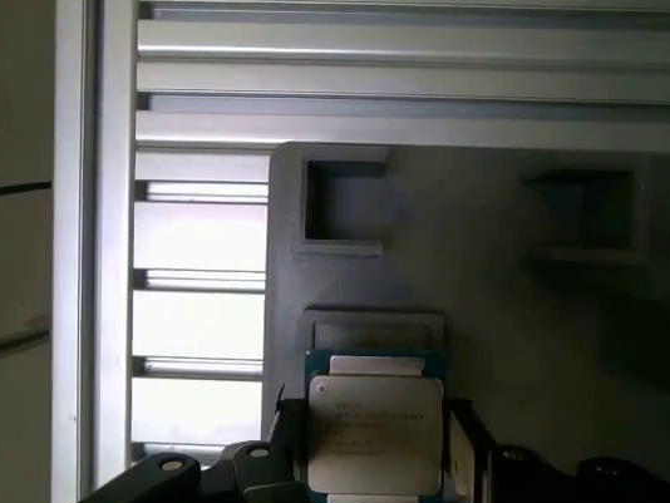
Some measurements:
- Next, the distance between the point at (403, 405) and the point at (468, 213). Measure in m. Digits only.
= 0.095
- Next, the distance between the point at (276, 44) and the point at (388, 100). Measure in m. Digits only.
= 0.055
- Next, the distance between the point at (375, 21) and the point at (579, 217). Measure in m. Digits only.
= 0.123
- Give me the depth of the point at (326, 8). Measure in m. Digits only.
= 0.220
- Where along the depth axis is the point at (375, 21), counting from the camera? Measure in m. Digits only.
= 0.220
